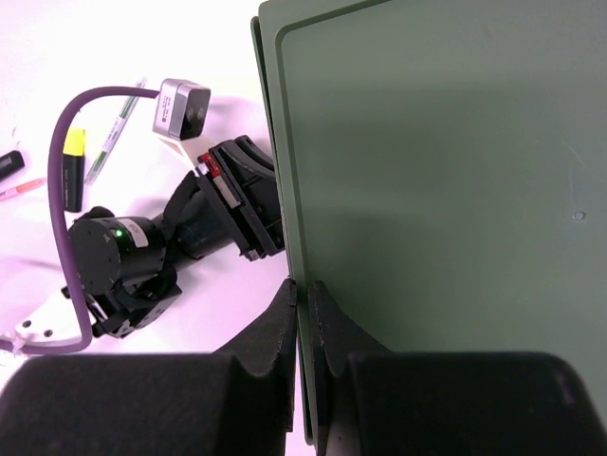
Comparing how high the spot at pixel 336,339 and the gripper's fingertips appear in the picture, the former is lower.
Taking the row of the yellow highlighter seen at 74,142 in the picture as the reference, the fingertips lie below it.
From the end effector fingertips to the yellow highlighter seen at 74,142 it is 43.6 centimetres.
